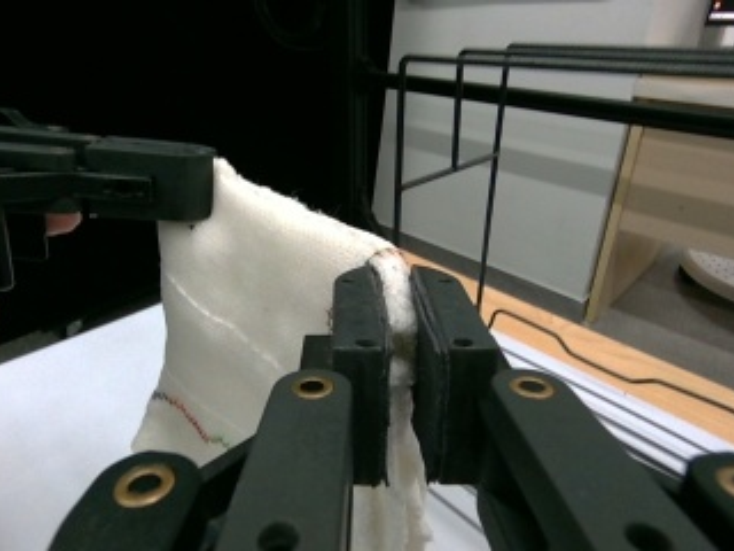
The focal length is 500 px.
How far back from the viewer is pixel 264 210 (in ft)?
0.524

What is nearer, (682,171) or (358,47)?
(682,171)

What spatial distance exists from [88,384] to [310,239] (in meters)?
0.371

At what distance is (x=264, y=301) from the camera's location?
0.161 meters

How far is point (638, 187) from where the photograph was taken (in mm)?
1325

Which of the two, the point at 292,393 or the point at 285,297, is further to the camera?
the point at 285,297

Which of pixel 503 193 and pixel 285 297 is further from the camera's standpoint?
pixel 503 193

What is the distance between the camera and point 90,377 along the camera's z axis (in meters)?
0.429

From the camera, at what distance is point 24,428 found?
0.375 m

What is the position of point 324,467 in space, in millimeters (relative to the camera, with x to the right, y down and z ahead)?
(-5, 21, 55)

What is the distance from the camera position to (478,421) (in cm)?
7.8

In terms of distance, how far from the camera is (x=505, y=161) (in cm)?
152.2

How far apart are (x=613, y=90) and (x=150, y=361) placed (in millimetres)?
1241

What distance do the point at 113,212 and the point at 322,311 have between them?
3.12 inches

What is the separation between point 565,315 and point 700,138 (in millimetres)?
599

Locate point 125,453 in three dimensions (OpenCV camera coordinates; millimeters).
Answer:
(-178, 131, 358)

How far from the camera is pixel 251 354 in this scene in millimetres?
169
